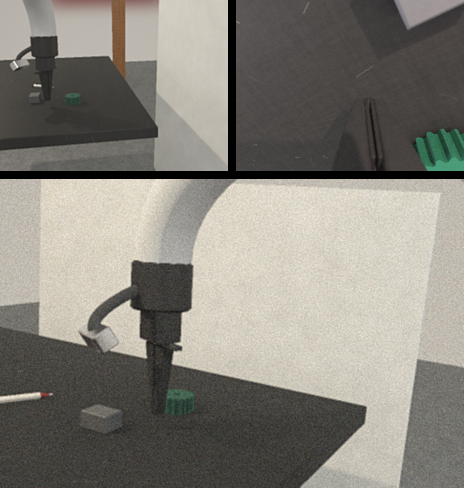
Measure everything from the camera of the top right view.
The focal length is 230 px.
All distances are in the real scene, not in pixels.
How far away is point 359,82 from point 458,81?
53 mm

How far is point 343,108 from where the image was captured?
5.52 inches

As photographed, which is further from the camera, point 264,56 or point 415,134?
point 415,134

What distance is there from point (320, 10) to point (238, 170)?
141mm

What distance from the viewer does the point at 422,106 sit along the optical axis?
0.450ft

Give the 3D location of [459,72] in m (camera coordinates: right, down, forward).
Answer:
(0.058, -0.007, 0.124)

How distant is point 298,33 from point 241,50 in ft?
0.106

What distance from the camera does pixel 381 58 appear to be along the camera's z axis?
0.121 metres

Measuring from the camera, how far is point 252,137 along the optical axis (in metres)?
0.157

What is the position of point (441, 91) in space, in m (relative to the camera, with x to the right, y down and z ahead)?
(0.051, 0.003, 0.131)

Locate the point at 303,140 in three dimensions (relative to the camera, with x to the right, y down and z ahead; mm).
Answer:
(-31, 37, 157)

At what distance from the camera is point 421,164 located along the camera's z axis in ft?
0.263

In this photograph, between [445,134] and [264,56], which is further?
[445,134]

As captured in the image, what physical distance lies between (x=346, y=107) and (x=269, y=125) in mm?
52

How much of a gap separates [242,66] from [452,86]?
11.5 cm

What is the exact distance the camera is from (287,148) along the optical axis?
161 mm

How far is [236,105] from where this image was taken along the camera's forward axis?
14.2 cm

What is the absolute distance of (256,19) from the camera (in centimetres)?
11.1

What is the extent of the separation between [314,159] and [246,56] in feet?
0.284

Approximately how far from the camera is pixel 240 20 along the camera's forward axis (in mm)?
112
